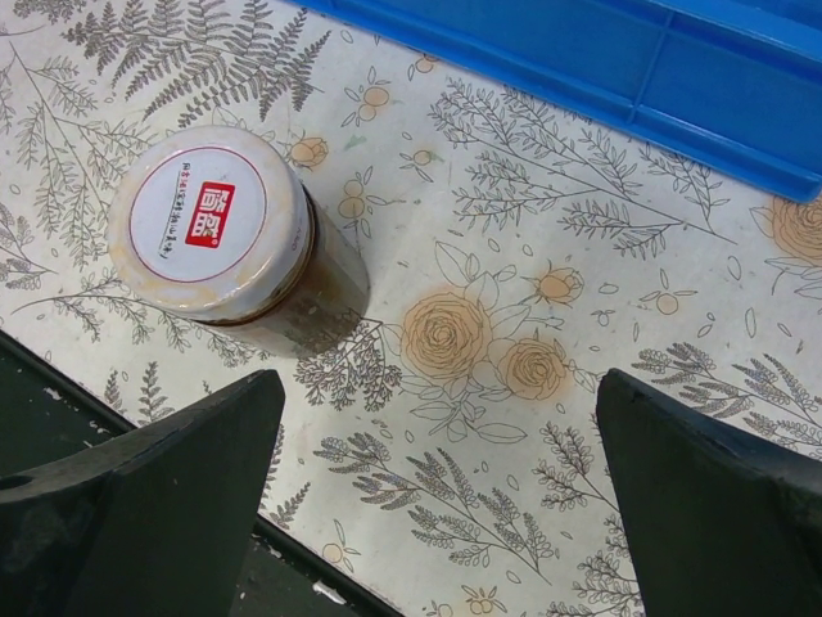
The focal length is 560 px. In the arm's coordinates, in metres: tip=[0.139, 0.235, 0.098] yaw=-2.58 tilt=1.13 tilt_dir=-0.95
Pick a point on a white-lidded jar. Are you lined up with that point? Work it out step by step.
White-lidded jar: pixel (217, 232)
Where the gripper would land if it went straight down: (466, 411)
Error right in the picture ≈ -0.066 m
Error up in the picture ≈ 0.046 m
Picture right, in the arm's axes = (cos(yaw), sin(yaw)) = (cos(-2.58), sin(-2.58)) = (-0.846, -0.533)
Picture up, in the arm's axes = (-sin(yaw), cos(yaw)) = (0.533, -0.846)
Move = error right · picture right + error up · picture up = -0.066 · (-0.846, -0.533) + 0.046 · (0.533, -0.846) = (0.080, -0.004) m
Target = tip + move = (0.139, 0.235) + (0.080, -0.004) = (0.219, 0.231) m
Length of the move = √(0.080² + (-0.004)²) = 0.080 m
Lined up (within 0.02 m)? 0.080 ≥ 0.02, so no
